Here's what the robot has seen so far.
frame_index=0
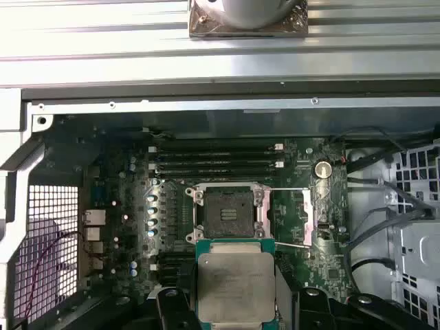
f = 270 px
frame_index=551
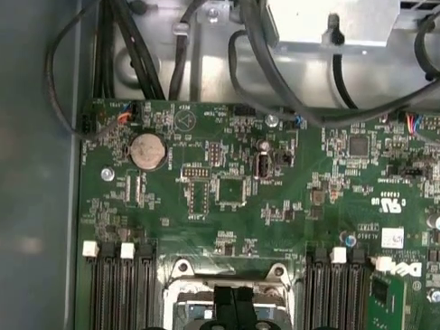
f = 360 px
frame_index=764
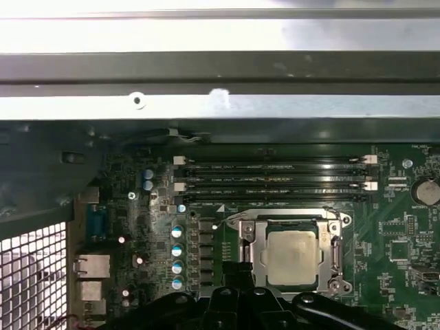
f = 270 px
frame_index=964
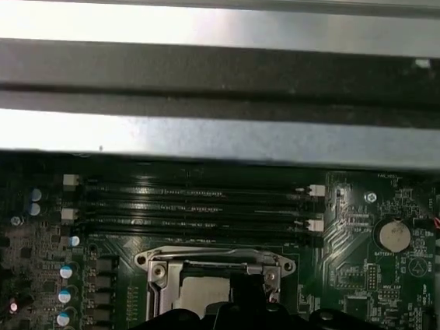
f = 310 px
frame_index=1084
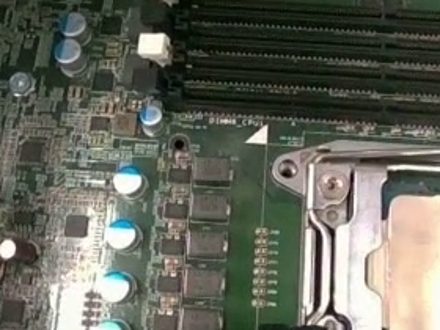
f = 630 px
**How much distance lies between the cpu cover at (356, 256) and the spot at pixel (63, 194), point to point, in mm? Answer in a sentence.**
A string stretched from the cpu cover at (356, 256) to the spot at pixel (63, 194) would measure 84 mm.

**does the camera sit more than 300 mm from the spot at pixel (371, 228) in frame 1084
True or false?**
false

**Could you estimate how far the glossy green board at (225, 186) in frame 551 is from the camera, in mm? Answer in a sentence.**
The depth of the glossy green board at (225, 186) in frame 551 is 209 mm.

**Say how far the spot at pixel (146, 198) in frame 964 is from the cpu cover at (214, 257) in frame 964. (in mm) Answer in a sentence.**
A straight line from the spot at pixel (146, 198) in frame 964 to the cpu cover at (214, 257) in frame 964 would be 57 mm long.

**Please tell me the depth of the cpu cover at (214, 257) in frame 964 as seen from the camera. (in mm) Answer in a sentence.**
From the lens, the cpu cover at (214, 257) in frame 964 is about 194 mm away.

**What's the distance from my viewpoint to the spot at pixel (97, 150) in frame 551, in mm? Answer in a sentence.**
The spot at pixel (97, 150) in frame 551 is at a depth of 208 mm.

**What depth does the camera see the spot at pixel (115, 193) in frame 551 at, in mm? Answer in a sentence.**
Looking through the camera, the spot at pixel (115, 193) in frame 551 is about 208 mm away.

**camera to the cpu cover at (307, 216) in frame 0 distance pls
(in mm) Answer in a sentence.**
Judging by eye, the cpu cover at (307, 216) in frame 0 is 323 mm from the camera.

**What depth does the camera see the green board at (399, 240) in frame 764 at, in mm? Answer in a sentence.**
Measured from the camera, the green board at (399, 240) in frame 764 is 224 mm away.

